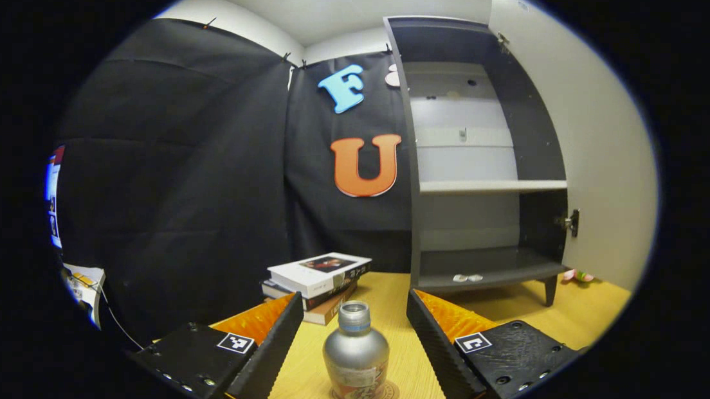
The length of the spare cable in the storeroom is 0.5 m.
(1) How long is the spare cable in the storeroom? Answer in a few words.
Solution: 0.5 m
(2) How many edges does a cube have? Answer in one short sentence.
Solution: A cube has twelve edges.
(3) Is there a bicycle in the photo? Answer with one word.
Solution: No
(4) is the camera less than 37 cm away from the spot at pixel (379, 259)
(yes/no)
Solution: No
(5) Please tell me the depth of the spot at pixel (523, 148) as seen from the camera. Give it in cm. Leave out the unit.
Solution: 44.8
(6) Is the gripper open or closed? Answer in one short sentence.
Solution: The gripper is open.
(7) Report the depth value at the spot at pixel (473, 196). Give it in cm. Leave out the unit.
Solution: 53.9
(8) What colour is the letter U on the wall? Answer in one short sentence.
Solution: The letter U is orange.
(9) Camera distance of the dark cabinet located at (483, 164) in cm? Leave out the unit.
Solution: 55.2
